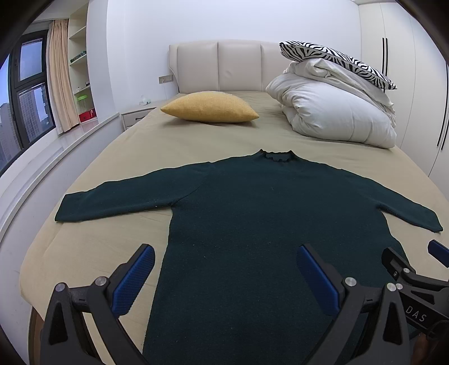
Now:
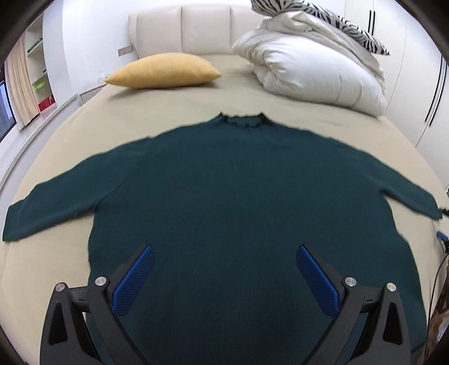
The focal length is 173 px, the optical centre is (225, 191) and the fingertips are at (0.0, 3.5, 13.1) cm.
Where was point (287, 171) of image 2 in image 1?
[308, 191]
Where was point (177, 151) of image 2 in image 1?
[232, 174]
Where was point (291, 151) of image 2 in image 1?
[311, 179]
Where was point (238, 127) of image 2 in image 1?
[274, 161]
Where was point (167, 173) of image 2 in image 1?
[228, 188]
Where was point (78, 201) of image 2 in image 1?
[156, 199]
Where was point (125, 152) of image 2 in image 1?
[192, 171]
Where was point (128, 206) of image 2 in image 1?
[202, 205]
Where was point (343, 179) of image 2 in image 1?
[348, 198]
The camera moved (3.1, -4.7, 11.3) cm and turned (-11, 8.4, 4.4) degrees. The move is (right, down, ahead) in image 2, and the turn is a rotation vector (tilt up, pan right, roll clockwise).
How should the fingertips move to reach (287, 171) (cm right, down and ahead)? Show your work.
In image 1: (308, 191)
Lens distortion: too large to triangulate
Depth: about 23.4 cm
Right of the camera: about 8.9 cm
Down from the camera: about -2.9 cm
From the fingertips = (right, down, depth) - fingertips = (8.9, -2.9, 23.4) - (0.0, 3.5, 13.1) = (8.9, -6.4, 10.3) cm
Between the fingers? no
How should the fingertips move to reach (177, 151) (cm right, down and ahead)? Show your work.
In image 1: (232, 174)
Lens distortion: too large to triangulate
Depth: about 25.1 cm
Right of the camera: about -7.3 cm
Down from the camera: about -6.1 cm
From the fingertips = (right, down, depth) - fingertips = (-7.3, -6.1, 25.1) - (0.0, 3.5, 13.1) = (-7.3, -9.6, 12.0) cm
Between the fingers? no
